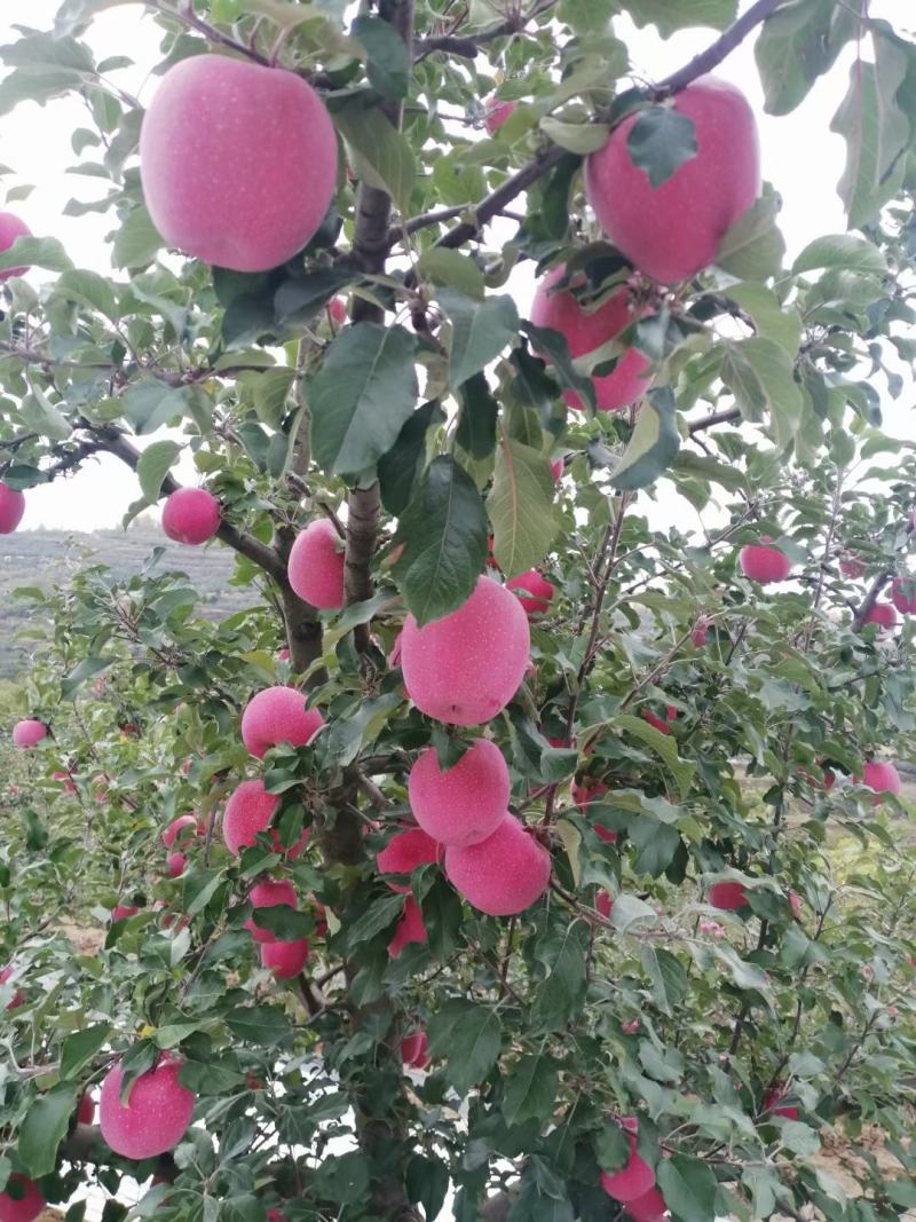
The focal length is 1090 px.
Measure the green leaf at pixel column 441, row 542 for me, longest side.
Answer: 78 mm
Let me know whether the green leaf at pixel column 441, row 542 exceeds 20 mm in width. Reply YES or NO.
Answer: YES
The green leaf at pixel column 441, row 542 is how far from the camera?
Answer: 512 mm
